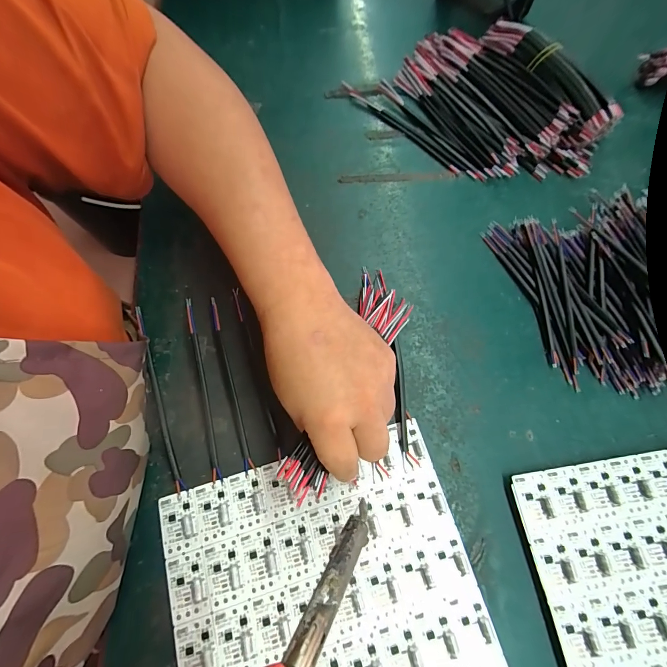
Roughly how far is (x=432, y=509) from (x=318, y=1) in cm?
64.3

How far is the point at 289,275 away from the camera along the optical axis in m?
0.217

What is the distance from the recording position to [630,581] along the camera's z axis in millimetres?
236

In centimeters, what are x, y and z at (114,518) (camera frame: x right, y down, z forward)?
(-13.2, 11.1, 20.4)

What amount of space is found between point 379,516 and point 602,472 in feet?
0.569

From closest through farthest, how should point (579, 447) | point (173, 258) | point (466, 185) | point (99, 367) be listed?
point (99, 367) → point (579, 447) → point (173, 258) → point (466, 185)

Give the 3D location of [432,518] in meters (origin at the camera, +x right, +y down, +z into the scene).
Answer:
(0.073, 0.137, 0.250)

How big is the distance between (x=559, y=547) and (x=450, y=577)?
3.16 inches

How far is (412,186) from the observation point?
356 mm

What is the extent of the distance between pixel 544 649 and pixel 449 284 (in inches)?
10.83

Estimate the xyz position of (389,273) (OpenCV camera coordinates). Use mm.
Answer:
(53, -56, 321)

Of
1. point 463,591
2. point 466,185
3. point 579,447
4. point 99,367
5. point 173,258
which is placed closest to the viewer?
point 99,367

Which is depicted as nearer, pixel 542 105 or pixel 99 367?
pixel 99 367

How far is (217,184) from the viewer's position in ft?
0.737

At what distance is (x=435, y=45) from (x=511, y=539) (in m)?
0.523

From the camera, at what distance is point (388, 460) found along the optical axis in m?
0.258

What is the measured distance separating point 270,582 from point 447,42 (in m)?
0.570

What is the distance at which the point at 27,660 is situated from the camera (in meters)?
0.175

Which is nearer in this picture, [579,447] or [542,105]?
[579,447]

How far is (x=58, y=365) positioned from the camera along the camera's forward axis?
17.0 centimetres

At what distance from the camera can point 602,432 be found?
27.7 cm

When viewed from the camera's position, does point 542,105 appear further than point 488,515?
Yes

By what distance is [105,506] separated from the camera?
0.647ft
